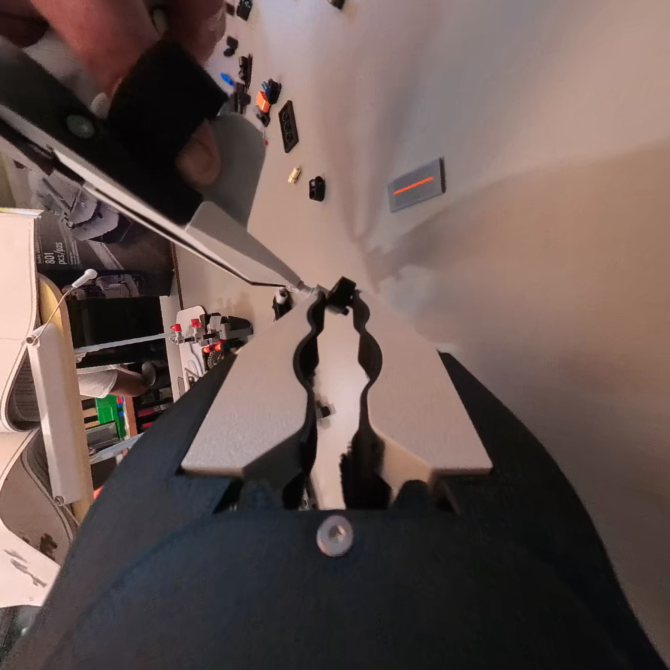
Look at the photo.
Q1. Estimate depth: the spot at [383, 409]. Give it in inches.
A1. It's roughly 3.0 inches from the lens.

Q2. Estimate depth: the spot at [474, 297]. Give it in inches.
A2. It's roughly 5.5 inches from the lens.

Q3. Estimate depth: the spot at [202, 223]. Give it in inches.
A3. It's roughly 4.6 inches from the lens.

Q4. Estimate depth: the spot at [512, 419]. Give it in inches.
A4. It's roughly 2.9 inches from the lens.

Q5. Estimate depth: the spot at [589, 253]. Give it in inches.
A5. It's roughly 4.2 inches from the lens.

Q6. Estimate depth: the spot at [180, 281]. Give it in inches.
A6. It's roughly 20.0 inches from the lens.

